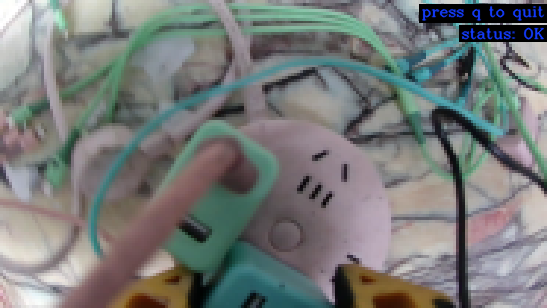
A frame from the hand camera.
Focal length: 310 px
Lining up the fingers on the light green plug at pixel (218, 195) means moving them 0.009 meters left and 0.028 meters up.
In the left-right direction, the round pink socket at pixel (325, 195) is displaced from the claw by 0.031 meters right.
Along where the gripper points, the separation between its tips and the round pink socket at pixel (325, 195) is 0.040 meters.
